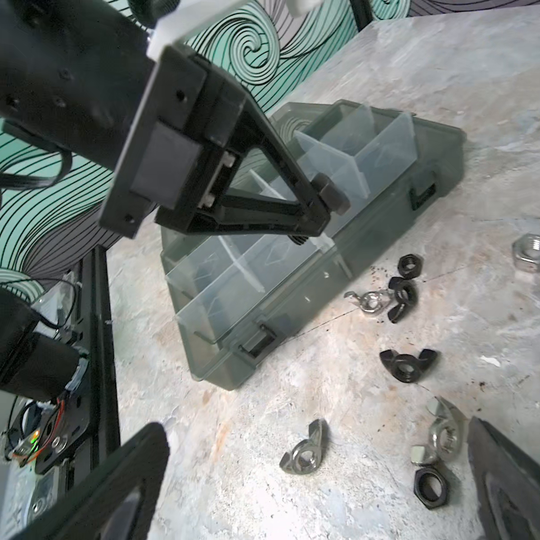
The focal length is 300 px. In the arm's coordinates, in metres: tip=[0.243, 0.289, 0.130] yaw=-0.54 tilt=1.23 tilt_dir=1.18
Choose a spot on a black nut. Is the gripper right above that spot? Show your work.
Black nut: pixel (425, 493)
Spot straight below the gripper: (394, 495)
Error right in the picture ≈ 0.019 m
Error up in the picture ≈ -0.001 m
Picture right, in the arm's axes = (cos(yaw), sin(yaw)) = (cos(-0.54), sin(-0.54)) = (0.858, -0.514)
Picture up, in the arm's axes = (-sin(yaw), cos(yaw)) = (0.514, 0.858)
Move = error right × picture right + error up × picture up = 0.019 × (0.858, -0.514) + (-0.001) × (0.514, 0.858) = (0.016, -0.011) m
Target = tip + move = (0.243, 0.289) + (0.016, -0.011) = (0.259, 0.278) m
Length of the move = √(0.016² + (-0.011)²) = 0.019 m
Lined up (within 0.02 m)? 0.019 < 0.02, so yes
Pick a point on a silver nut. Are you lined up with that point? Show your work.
Silver nut: pixel (533, 250)
Spot straight below the gripper: (394, 495)
Error right in the picture ≈ 0.129 m
Error up in the picture ≈ 0.129 m
Picture right, in the arm's axes = (cos(yaw), sin(yaw)) = (cos(-0.54), sin(-0.54)) = (0.858, -0.514)
Picture up, in the arm's axes = (-sin(yaw), cos(yaw)) = (0.514, 0.858)
Move = error right × picture right + error up × picture up = 0.129 × (0.858, -0.514) + 0.129 × (0.514, 0.858) = (0.177, 0.044) m
Target = tip + move = (0.243, 0.289) + (0.177, 0.044) = (0.420, 0.333) m
Length of the move = √(0.177² + 0.044²) = 0.182 m
Lined up (within 0.02 m)? 0.182 ≥ 0.02, so no
